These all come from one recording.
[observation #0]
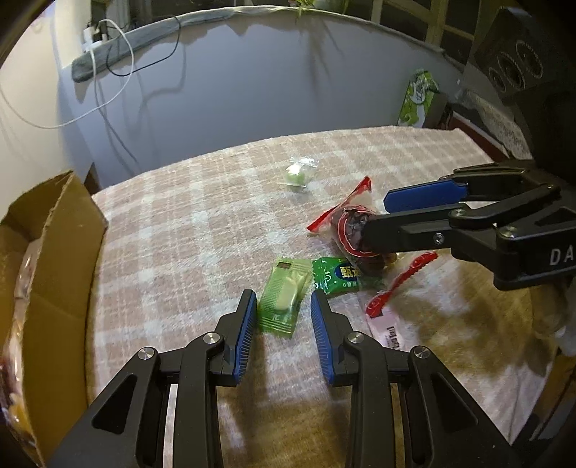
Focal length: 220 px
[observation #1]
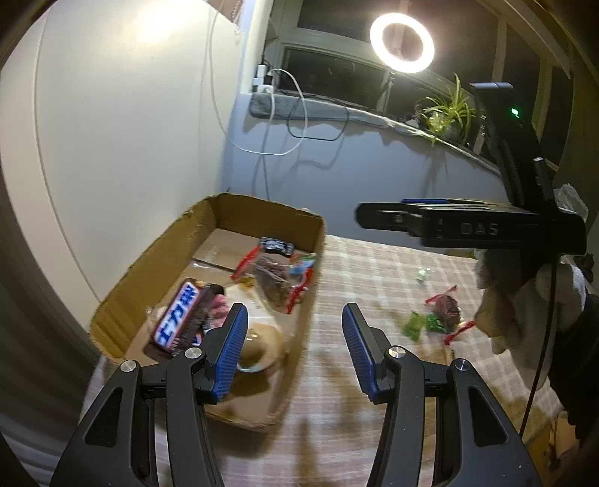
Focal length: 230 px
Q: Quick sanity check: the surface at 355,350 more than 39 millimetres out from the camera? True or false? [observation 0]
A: true
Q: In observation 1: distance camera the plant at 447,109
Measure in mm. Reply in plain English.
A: I'd estimate 580 millimetres.
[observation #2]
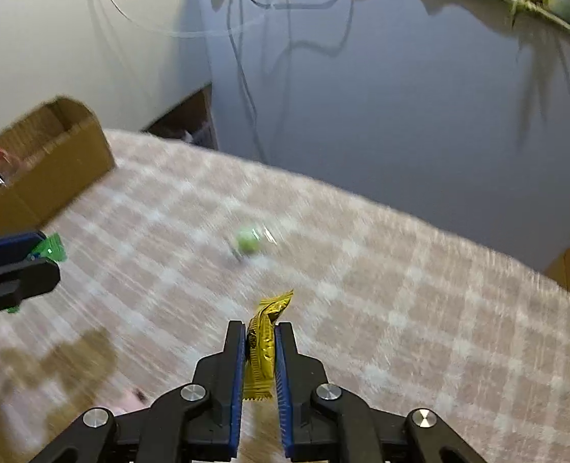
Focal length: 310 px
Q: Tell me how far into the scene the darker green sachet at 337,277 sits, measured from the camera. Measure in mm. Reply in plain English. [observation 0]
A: Somewhere near 131 millimetres.
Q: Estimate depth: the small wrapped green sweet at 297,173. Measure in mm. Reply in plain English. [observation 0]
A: Around 177 millimetres.
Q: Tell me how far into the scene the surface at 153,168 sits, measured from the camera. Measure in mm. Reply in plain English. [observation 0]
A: Close to 573 millimetres.
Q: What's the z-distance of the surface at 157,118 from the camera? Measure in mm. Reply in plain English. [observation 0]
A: Somewhere near 463 millimetres.
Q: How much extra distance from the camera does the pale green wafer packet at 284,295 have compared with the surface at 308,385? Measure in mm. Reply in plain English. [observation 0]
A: Just about 28 millimetres.
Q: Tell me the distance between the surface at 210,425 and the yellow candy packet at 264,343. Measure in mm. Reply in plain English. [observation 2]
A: Around 49 millimetres.
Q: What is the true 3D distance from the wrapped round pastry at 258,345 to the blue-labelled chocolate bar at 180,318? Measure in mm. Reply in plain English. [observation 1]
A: I'd say 60 millimetres.
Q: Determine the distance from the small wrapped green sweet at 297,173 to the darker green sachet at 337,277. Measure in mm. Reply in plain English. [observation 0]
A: Roughly 93 millimetres.
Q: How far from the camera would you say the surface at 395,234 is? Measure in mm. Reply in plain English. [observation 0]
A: About 98 millimetres from the camera.
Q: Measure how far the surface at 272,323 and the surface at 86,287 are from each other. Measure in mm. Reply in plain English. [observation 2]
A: That's roughly 159 millimetres.
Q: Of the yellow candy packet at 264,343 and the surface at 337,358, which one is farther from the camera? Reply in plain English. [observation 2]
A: The surface at 337,358 is further away.
